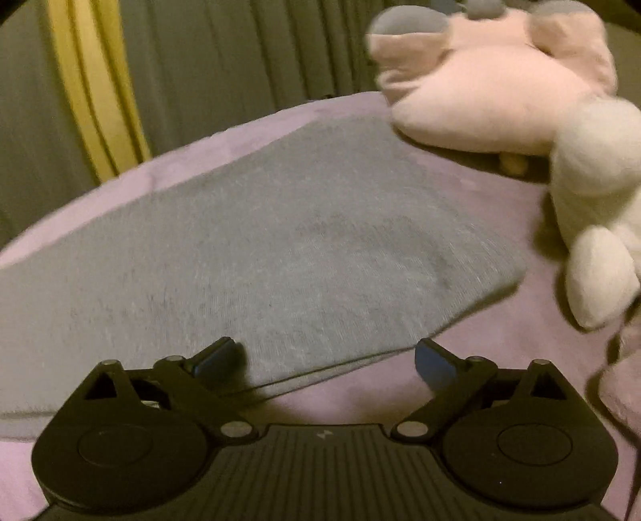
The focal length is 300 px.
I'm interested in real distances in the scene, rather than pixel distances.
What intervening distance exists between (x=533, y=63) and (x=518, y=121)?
0.073 metres

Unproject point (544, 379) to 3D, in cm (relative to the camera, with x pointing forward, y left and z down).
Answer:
(7.2, -6.9, 3.3)

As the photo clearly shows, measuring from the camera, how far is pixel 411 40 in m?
0.215

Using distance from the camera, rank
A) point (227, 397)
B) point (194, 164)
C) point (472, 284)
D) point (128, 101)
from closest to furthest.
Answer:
point (227, 397) → point (472, 284) → point (194, 164) → point (128, 101)

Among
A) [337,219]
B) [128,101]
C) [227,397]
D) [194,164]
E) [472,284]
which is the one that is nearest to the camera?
[227,397]

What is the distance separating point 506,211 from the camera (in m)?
0.218

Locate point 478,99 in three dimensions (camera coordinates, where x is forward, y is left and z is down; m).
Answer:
(0.214, -0.138, -0.159)

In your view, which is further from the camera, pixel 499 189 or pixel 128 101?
pixel 128 101

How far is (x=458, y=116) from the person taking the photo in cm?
23.3

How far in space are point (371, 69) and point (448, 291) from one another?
1298 mm

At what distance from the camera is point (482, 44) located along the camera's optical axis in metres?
0.217

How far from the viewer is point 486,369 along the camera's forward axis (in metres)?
0.081

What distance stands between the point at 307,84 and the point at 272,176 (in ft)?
3.353

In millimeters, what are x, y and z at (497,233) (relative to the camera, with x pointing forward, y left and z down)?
(194, -126, -30)

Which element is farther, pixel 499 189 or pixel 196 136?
pixel 196 136

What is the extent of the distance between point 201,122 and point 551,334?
3.993 feet

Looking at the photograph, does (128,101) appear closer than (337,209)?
No

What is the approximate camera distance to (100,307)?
18.4 cm

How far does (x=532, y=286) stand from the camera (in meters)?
0.165

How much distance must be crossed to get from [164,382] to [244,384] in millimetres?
64

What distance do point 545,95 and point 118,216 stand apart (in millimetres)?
440

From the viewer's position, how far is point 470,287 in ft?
0.529

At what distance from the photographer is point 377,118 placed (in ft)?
1.230
